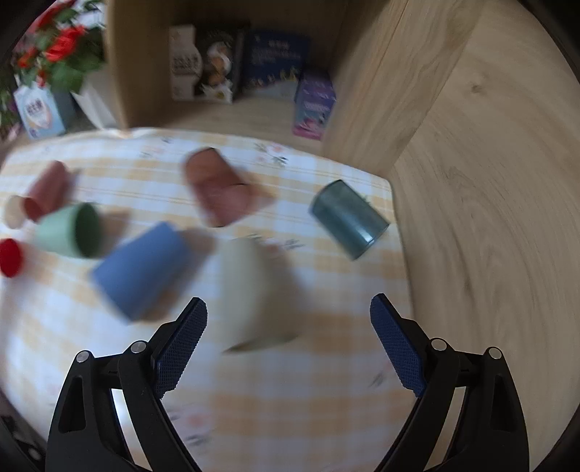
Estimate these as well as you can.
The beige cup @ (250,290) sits 19.1 cm from the camera.
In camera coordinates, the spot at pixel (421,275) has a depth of 28.0 cm.
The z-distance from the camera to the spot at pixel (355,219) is 27.2 cm.
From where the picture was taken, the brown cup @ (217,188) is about 24.1 cm away.
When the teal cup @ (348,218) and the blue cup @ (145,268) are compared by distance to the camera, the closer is the blue cup.
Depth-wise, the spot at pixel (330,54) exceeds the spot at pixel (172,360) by 37.1 cm.
